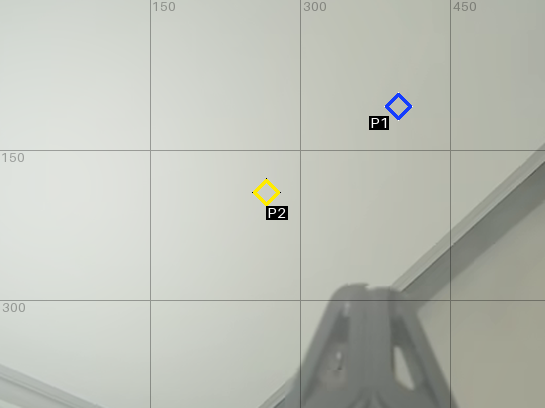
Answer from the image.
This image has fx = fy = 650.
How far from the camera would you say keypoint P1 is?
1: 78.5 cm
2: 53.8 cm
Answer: 1
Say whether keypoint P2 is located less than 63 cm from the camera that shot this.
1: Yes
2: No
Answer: 2
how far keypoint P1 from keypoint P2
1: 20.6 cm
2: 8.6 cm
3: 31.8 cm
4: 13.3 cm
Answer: 1
